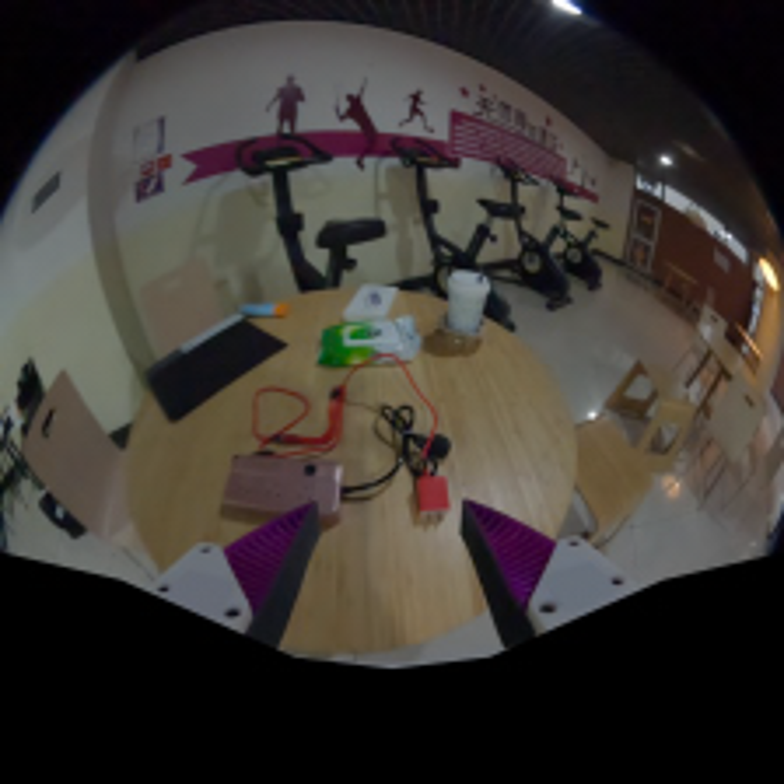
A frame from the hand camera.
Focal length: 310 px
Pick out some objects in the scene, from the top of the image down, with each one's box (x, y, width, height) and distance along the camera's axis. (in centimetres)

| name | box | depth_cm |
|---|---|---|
| black exercise bike | [234, 133, 151, 161] | 112.2 |
| black exercise bike | [392, 140, 130, 192] | 170.4 |
| black exercise bike | [483, 158, 87, 154] | 279.9 |
| wooden chair | [140, 259, 84, 101] | 112.9 |
| white cup | [448, 270, 42, 66] | 58.4 |
| white box | [343, 284, 53, 38] | 76.6 |
| green wet wipes pack | [318, 315, 102, 53] | 60.3 |
| black mat | [147, 318, 140, 102] | 56.8 |
| red cable | [252, 354, 186, 108] | 45.7 |
| wooden chair | [578, 399, 118, 147] | 78.2 |
| black cable | [343, 406, 95, 94] | 43.9 |
| red charger | [416, 472, 36, 46] | 37.2 |

